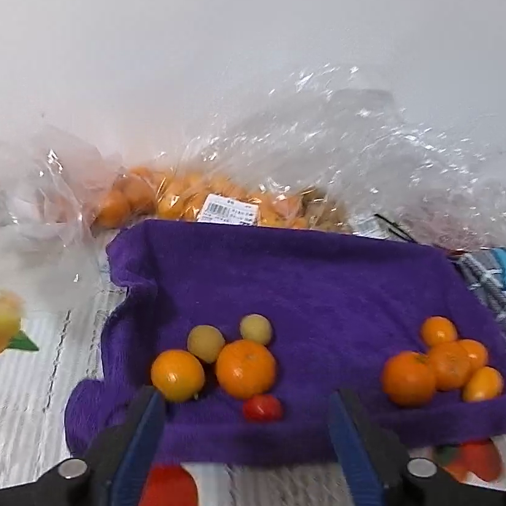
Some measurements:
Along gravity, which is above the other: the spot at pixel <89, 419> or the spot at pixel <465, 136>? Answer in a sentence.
The one that's higher is the spot at pixel <465, 136>.

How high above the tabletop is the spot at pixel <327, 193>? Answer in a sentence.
Relative to the tabletop, the height of the spot at pixel <327, 193> is 4.5 centimetres.

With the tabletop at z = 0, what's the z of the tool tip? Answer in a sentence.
The fingertips are 11.2 centimetres off the tabletop.

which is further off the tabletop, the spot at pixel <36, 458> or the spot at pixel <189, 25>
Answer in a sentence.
Of the spot at pixel <36, 458> and the spot at pixel <189, 25>, the spot at pixel <189, 25> is higher.

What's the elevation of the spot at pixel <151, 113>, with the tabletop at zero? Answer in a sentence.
Measured up from the tabletop, the spot at pixel <151, 113> is at 9.5 centimetres.

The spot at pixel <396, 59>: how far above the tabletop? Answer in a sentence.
The spot at pixel <396, 59> is 21.9 centimetres above the tabletop.

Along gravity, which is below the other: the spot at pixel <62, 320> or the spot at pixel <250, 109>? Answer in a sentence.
Of the spot at pixel <62, 320> and the spot at pixel <250, 109>, the spot at pixel <62, 320> is lower.

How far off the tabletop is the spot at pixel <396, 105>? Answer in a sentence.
Measured up from the tabletop, the spot at pixel <396, 105> is at 15.7 centimetres.

